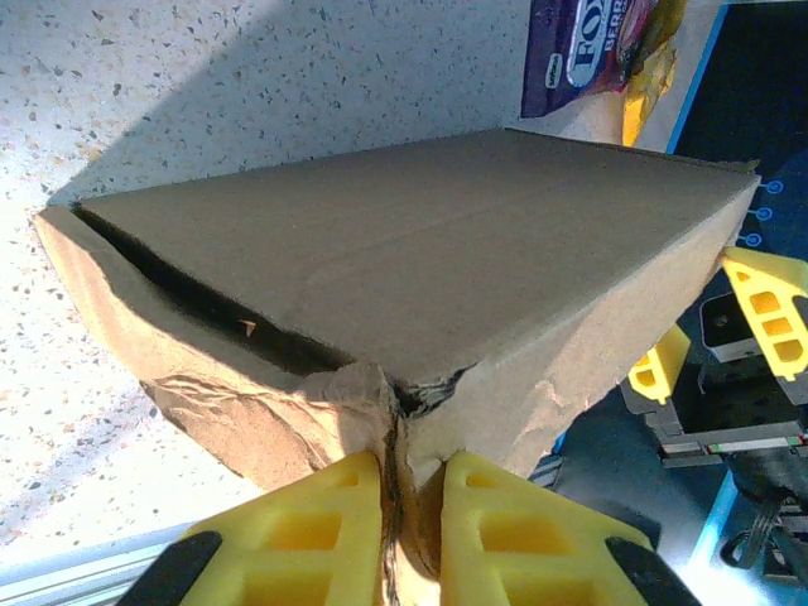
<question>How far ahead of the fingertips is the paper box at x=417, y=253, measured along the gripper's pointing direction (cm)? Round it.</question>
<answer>Roughly 5cm.</answer>
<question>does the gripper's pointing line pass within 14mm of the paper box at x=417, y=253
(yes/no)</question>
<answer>No.</answer>
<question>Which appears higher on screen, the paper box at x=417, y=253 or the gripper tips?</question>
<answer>The paper box at x=417, y=253.</answer>
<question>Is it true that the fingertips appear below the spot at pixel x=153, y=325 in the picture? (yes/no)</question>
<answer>Yes.</answer>
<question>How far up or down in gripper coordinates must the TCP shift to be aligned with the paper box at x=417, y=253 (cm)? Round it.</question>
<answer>Up 3cm.</answer>
